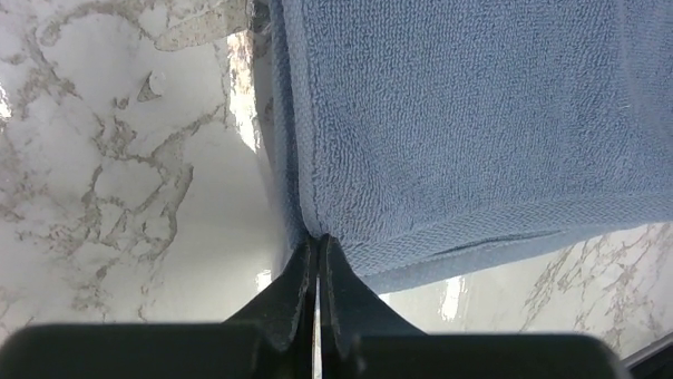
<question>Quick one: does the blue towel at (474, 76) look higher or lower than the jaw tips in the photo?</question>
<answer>Higher.</answer>
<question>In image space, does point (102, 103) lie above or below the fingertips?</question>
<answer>Above.</answer>
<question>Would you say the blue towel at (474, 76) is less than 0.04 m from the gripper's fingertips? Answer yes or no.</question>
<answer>No.</answer>
